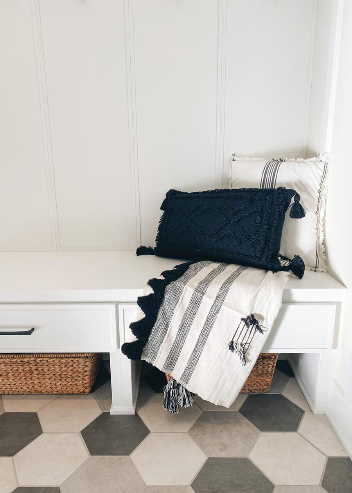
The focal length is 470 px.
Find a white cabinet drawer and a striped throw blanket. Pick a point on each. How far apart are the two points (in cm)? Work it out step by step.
White cabinet drawer: at (283, 331), depth ≈ 158.8 cm
Striped throw blanket: at (206, 327), depth ≈ 152.0 cm
Difference across the image ≈ 26.8 cm
Depth difference = 158.8 - 152.0 = 6.8 cm
Distance = sqrt(difference across the image^2 + depth difference^2) = sqrt(26.8^2 + 6.8^2) = 27.6 cm
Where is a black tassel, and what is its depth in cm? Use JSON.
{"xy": [171, 396], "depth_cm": 158.2}
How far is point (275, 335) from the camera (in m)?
1.59
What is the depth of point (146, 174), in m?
2.00
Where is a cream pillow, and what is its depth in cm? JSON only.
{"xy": [308, 192], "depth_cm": 175.9}
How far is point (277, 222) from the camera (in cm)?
162.4
